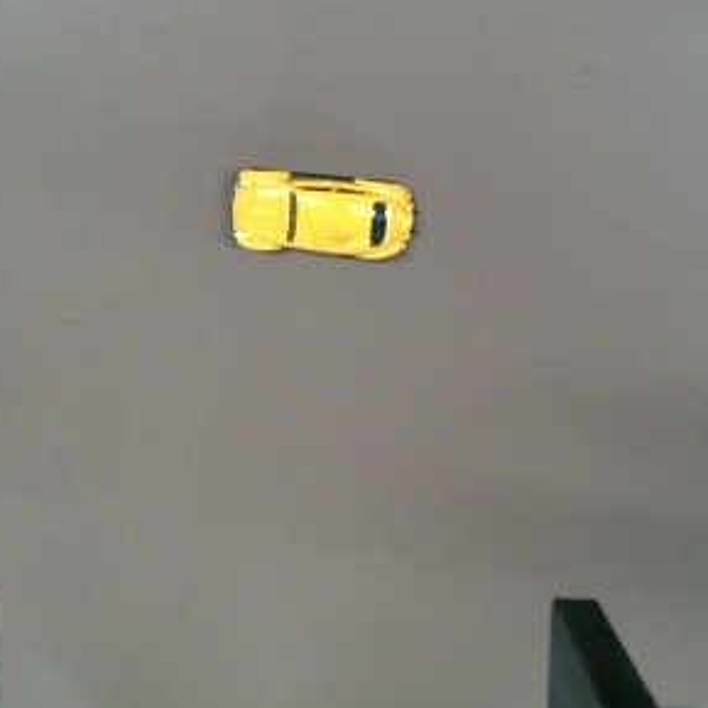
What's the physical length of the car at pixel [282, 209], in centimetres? Approx. 10.5 cm.
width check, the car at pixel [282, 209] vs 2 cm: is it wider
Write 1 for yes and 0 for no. 1
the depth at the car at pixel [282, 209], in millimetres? Approx. 551 mm.
